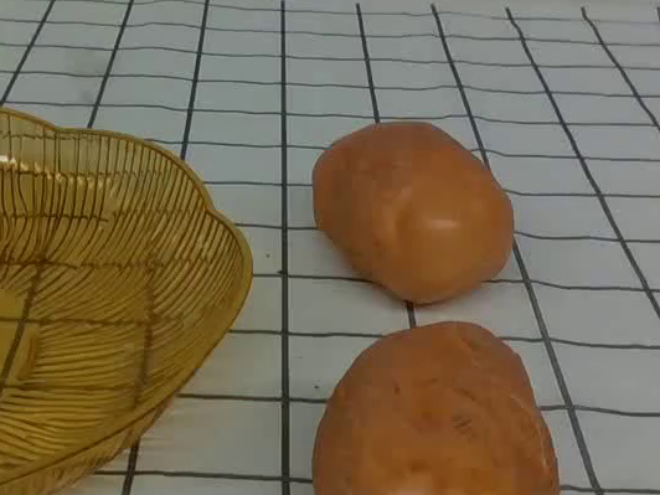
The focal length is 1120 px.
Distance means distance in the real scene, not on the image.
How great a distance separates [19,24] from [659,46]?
38.8cm

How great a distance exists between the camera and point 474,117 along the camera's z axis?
604mm

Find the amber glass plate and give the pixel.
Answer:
(135,184)

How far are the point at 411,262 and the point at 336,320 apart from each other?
3.7 centimetres

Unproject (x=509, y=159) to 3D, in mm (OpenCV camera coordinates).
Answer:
(87, -42, 561)

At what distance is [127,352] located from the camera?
1.287ft

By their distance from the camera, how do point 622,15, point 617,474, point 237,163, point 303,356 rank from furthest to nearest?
point 622,15, point 237,163, point 303,356, point 617,474

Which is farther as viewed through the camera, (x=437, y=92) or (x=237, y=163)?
(x=437, y=92)

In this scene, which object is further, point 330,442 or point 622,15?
point 622,15

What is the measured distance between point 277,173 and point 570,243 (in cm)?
13.8

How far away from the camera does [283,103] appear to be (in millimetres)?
604

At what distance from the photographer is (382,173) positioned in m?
0.42

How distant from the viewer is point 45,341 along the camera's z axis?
39.6cm

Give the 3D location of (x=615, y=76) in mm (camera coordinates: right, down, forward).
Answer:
(163, -97, 668)

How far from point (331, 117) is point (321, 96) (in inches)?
1.06

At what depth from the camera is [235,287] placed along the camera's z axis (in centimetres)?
37.1

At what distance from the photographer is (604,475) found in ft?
1.19

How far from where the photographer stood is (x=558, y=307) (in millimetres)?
449
